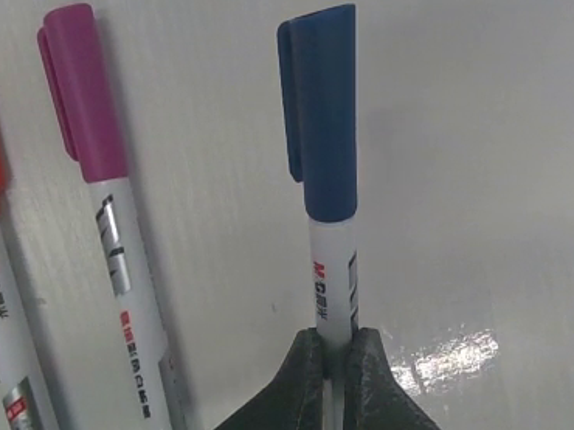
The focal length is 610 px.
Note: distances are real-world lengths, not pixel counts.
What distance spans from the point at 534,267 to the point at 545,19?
7.6 centimetres

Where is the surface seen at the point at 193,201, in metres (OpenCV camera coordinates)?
(-0.025, -0.004, 0.167)

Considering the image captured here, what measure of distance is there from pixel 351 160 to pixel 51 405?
105mm

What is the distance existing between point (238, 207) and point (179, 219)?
0.052ft

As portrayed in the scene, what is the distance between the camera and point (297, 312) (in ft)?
0.568

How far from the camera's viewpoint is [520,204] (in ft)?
0.586

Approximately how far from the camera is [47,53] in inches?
6.11

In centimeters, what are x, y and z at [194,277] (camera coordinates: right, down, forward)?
(-2.5, 1.7, 16.9)

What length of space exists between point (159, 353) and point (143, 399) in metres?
0.014

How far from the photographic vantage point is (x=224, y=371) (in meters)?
0.172

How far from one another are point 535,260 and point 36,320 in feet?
0.472

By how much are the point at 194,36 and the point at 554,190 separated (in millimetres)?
115

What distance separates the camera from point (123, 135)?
164 mm

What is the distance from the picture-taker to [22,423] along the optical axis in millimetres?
158

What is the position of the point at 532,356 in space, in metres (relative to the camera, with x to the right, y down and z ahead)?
(0.079, 0.045, 0.184)

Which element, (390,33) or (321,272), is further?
(390,33)

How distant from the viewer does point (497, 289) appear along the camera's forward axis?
180mm

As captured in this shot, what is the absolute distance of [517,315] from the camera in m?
0.182

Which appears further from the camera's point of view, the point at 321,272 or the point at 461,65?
the point at 461,65

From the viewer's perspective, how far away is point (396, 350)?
7.00 inches
